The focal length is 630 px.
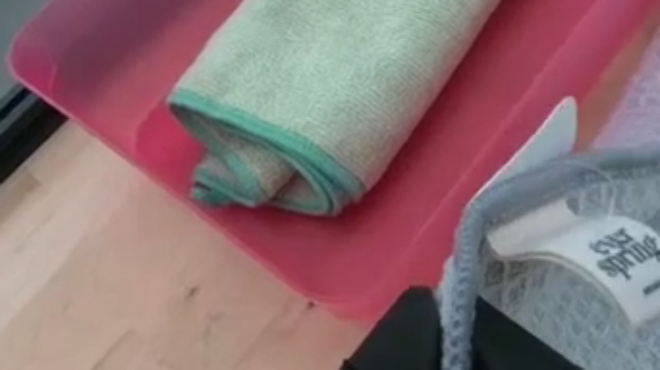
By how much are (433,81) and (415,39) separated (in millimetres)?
17

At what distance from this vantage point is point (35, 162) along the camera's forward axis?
0.315 m

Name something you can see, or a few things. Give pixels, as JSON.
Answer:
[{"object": "white care label", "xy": [610, 253]}]

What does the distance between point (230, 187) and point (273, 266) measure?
0.037m

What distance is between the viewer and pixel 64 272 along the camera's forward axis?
0.278m

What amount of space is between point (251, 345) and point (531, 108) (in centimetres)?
13.9

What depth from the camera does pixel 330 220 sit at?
0.827 ft

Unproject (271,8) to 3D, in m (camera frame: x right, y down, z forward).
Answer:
(-0.023, -0.071, 0.258)

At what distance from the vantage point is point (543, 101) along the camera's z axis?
23.4 centimetres

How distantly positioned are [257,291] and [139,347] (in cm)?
5.1

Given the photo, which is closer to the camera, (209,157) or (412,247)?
(412,247)

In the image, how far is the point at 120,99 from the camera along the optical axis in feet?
0.978

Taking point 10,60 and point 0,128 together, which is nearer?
point 10,60

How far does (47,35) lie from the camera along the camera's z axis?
0.258m

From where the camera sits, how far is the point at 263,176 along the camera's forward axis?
0.794ft

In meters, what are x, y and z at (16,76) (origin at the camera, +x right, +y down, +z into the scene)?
(-0.119, -0.041, 0.250)

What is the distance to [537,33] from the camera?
266 mm

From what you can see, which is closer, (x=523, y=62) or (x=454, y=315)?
(x=454, y=315)
